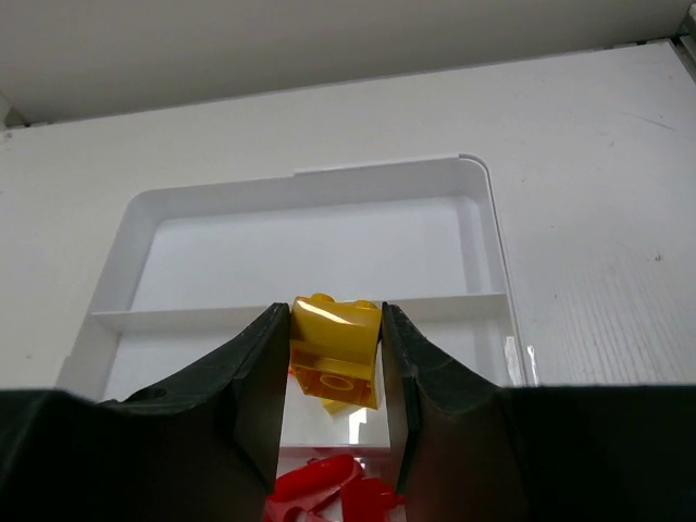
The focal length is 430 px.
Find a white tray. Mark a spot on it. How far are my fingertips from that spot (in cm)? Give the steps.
Where the fingertips would meet: pixel (334, 313), depth ≈ 14.9 cm
White tray: pixel (402, 234), depth ≈ 30.6 cm
Ahead = object depth − fingertip depth = 30.6 − 14.9 = 15.7 cm
Right of the fingertips ≈ 4.3 cm
Down from the fingertips ≈ -4.0 cm
Total distance = √(ahead² + right² + down²) = √(15.7² + 4.3² + (-4.0)²) = 16.8 cm
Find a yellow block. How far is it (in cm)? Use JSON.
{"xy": [334, 336], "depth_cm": 13.8}
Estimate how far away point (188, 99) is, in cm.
48.0
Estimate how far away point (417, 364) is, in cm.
9.0
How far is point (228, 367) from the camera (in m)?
0.090
